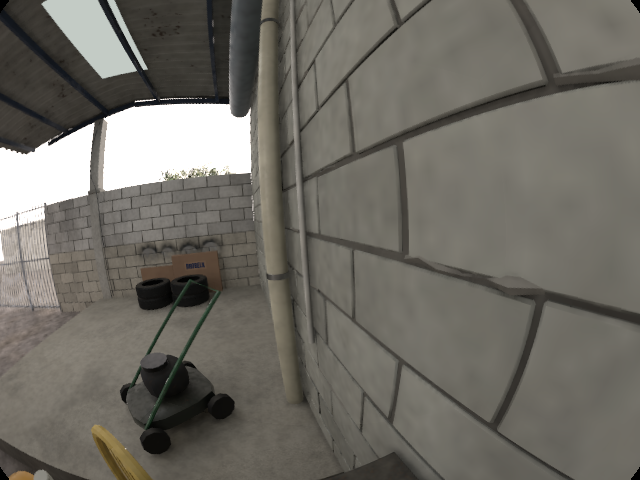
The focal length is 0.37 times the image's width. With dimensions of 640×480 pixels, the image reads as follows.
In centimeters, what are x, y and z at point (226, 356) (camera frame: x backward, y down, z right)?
(-177.4, 101.2, -81.2)

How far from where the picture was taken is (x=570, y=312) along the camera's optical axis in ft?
0.374

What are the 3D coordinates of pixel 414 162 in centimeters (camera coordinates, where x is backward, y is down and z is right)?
(-30.4, -10.9, 13.3)

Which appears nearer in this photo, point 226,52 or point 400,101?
point 400,101

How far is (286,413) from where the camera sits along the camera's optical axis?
115.7 cm

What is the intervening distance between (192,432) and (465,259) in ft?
5.158

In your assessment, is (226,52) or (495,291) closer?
(495,291)

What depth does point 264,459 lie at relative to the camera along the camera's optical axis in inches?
31.52

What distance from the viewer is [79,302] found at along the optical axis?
2.701 meters

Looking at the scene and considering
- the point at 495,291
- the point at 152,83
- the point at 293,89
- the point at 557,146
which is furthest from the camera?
the point at 152,83

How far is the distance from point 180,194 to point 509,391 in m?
4.110

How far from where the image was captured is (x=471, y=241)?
229 millimetres

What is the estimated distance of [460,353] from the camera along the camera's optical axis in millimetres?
244

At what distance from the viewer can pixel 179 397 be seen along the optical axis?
980 millimetres

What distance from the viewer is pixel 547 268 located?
14.1 centimetres

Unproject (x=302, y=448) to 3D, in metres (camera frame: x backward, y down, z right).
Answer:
(-0.887, 1.079, -0.091)

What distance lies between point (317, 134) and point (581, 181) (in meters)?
0.645

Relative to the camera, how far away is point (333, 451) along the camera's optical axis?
33.97 inches

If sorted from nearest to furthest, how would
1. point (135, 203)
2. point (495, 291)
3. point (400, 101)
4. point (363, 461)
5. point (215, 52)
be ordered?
1. point (495, 291)
2. point (400, 101)
3. point (363, 461)
4. point (215, 52)
5. point (135, 203)

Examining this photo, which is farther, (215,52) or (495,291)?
(215,52)

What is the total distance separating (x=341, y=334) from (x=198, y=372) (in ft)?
4.088

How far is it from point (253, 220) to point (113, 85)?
3404 millimetres

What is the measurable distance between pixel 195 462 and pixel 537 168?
1.564 meters
